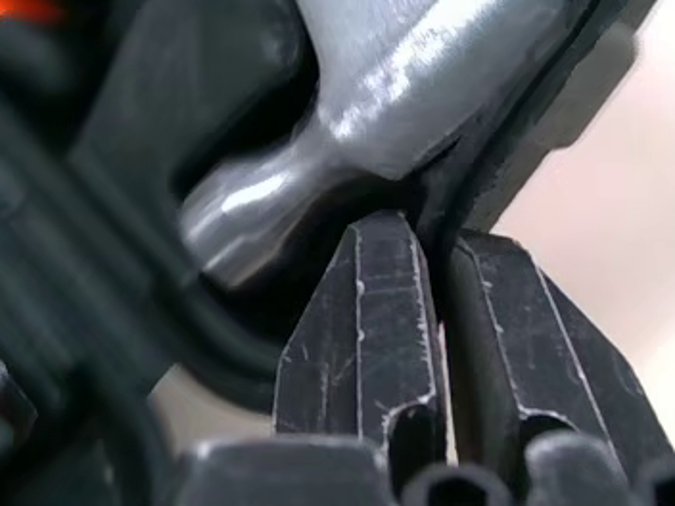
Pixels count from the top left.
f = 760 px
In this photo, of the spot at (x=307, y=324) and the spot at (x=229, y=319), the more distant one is the spot at (x=229, y=319).
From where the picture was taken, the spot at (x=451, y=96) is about three inches away.
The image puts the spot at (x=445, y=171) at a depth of three inches.
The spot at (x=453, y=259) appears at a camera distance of three inches.
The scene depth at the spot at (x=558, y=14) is three inches.
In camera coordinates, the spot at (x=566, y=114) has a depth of three inches.
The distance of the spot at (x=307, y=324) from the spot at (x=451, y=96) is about one inch.
